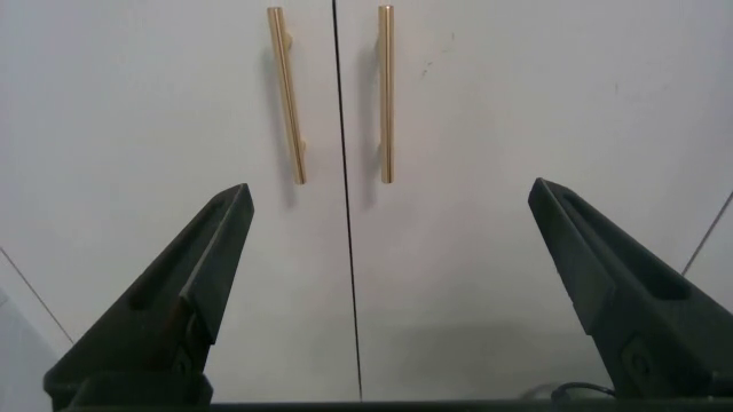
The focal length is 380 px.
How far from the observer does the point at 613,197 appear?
36.6 centimetres

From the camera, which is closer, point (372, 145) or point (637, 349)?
point (637, 349)

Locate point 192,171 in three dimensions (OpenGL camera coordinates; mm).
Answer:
(-151, 34, -330)

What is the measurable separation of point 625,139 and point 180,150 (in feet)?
1.286

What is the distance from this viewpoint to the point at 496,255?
0.408 meters

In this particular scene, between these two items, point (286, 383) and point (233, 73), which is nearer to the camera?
point (233, 73)

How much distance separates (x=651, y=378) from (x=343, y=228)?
0.313 metres

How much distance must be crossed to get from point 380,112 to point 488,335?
355 mm

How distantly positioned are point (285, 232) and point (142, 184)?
0.136 meters

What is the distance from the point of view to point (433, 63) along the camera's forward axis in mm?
284

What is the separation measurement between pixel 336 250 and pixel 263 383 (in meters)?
0.285

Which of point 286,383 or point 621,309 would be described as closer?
point 621,309

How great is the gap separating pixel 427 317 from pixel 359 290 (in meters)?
0.103

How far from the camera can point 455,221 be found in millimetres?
376

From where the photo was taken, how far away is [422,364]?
53.3 cm

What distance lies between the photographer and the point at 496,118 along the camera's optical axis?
313mm

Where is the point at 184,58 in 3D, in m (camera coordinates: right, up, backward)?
(-0.132, 0.112, -0.275)

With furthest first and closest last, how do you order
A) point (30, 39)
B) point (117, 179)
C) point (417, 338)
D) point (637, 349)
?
1. point (417, 338)
2. point (117, 179)
3. point (30, 39)
4. point (637, 349)

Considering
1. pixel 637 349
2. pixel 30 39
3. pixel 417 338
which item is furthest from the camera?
pixel 417 338

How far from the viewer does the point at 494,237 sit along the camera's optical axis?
0.392 meters

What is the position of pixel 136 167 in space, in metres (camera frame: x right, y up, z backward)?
(-0.199, 0.037, -0.326)

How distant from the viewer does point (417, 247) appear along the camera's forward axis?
0.396 metres

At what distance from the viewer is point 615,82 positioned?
298 mm
